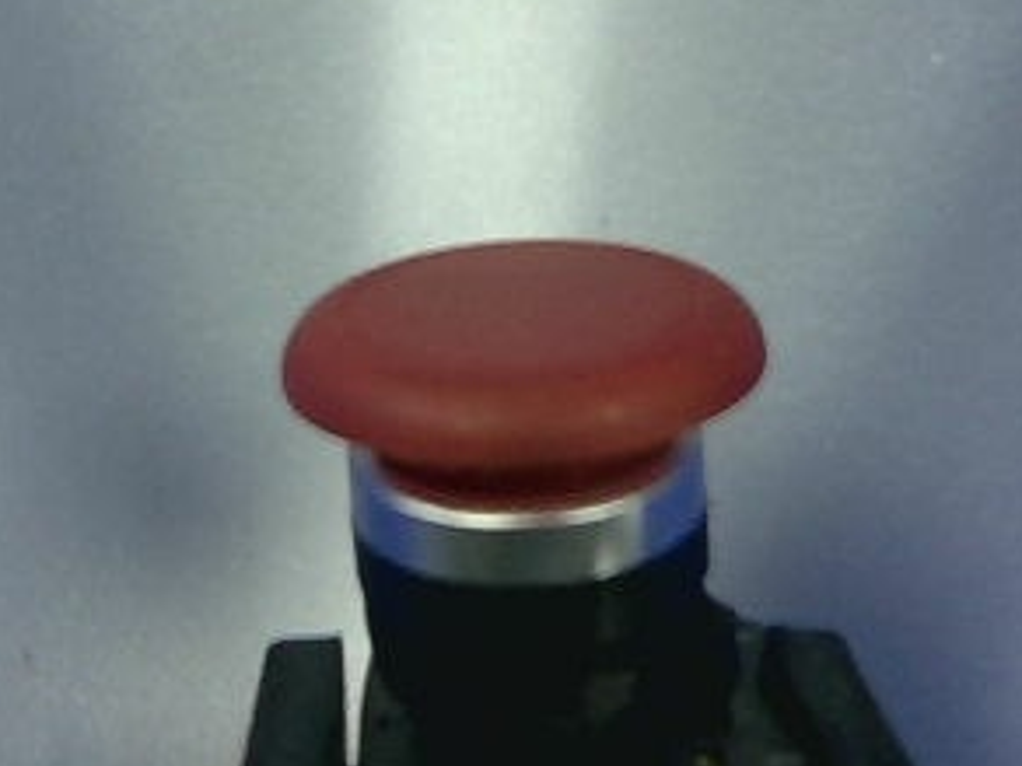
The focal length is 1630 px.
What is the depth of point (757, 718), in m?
0.139
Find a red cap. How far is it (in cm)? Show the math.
Pixel: (509, 376)
Edges: (285, 376), (757, 376)
Size in the image = 757 − 285 = 472 px
True size ≈ 4.0 cm
Distance = focal length × true size / size in the image = 1630 × 4.0 / 472 = 13.8 cm
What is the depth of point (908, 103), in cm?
18.9
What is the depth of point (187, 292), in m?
0.195
